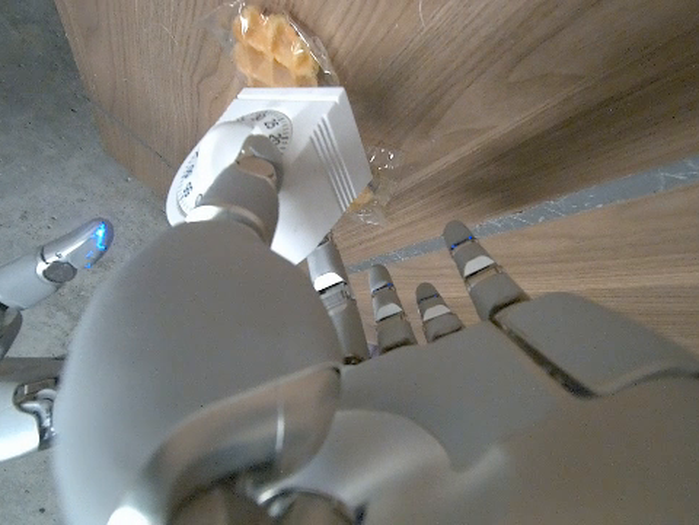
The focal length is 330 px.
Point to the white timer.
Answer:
(316, 174)

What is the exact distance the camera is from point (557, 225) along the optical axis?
26.8 centimetres

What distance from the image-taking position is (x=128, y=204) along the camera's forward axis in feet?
2.848

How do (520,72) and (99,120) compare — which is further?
(99,120)

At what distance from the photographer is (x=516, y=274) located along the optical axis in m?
0.345

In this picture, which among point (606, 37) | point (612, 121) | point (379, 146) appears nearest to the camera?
point (606, 37)

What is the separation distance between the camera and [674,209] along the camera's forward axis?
20.9 centimetres

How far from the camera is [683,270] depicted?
0.239 metres

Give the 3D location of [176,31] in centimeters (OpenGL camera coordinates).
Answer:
(-16.9, 20.8, -33.3)

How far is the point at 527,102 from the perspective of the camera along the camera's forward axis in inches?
8.23

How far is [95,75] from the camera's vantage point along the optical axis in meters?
0.500

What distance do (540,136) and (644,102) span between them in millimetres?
55

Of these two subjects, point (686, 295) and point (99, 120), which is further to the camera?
point (99, 120)

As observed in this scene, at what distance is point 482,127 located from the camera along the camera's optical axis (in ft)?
0.782

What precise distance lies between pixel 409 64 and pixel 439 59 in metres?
0.022

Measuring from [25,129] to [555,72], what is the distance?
3.551 ft

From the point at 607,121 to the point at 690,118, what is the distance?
3.7 centimetres

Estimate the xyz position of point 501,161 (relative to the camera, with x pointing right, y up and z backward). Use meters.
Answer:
(0.119, 0.072, -0.250)
